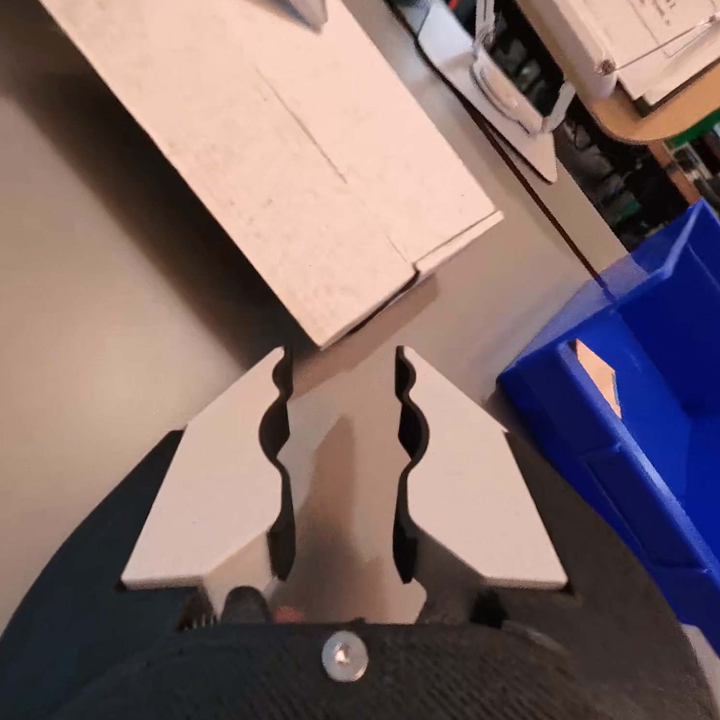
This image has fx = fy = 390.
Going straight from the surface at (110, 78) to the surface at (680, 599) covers 0.354 m.
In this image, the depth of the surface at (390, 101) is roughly 0.207 m.
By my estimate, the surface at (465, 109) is 0.432 m from the camera.
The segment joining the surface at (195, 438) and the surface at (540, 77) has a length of 3.481 m.
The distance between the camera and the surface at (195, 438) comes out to 0.087 m.
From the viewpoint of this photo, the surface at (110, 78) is 0.132 m away.
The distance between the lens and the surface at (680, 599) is 0.216 m.
